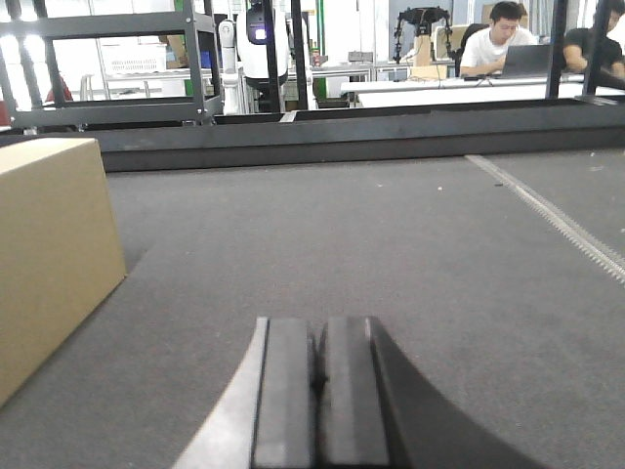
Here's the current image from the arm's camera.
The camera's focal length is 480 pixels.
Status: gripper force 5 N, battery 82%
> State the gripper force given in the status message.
5 N
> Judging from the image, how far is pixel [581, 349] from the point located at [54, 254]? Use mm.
441 millimetres
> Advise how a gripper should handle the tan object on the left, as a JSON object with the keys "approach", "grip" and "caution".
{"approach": "move in slowly with the jaws open and lined up with an edge", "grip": "hold a pair of opposite sides if they fit between the jaws", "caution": "avoid squeezing hard enough to dent it"}
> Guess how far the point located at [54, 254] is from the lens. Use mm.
425 millimetres
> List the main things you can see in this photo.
Tan box, dark flat surface, metal frame, gripper, laptop, people, robot arm
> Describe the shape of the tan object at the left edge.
Rectangular block with flat sides
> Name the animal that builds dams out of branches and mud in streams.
The beaver
